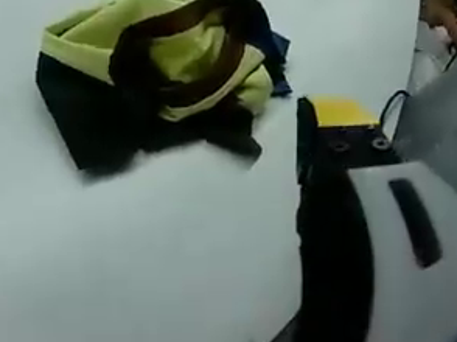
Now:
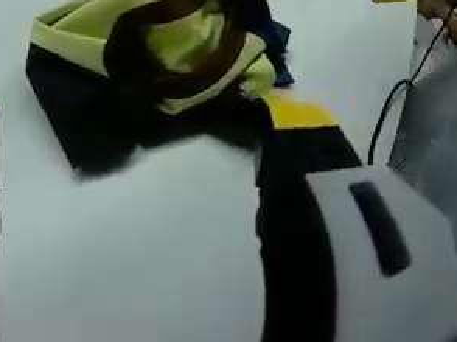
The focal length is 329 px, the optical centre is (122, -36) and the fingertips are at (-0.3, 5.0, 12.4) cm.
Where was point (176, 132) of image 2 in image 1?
[177, 138]
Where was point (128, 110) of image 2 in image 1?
[132, 117]
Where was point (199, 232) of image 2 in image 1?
[197, 231]
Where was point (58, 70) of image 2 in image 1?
[66, 78]
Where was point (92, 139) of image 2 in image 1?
[97, 143]
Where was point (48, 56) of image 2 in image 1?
[57, 65]
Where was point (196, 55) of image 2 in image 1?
[197, 66]
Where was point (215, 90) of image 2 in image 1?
[214, 99]
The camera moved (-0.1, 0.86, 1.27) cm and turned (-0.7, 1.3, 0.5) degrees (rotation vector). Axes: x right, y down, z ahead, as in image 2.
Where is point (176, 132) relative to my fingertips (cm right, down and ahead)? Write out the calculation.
Match in image 1: (177, 138)
Lens distortion: too large to triangulate
Depth by eye: about 21.6 cm
Right of the camera: about 3.9 cm
Down from the camera: about 12.4 cm
Offset = (right, down, depth) - fingertips = (3.9, 12.4, 21.6) - (-0.3, 5.0, 12.4) = (4.2, 7.4, 9.2) cm
Is that point where the fingertips would close? no
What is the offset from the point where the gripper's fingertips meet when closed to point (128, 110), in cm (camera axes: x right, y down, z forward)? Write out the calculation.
Match in image 1: (132, 117)
Lens distortion: too large to triangulate
Depth by eye: about 20.8 cm
Right of the camera: about 0.4 cm
Down from the camera: about 10.0 cm
Offset = (right, down, depth) - fingertips = (0.4, 10.0, 20.8) - (-0.3, 5.0, 12.4) = (0.7, 5.0, 8.4) cm
Is that point where the fingertips would close? no
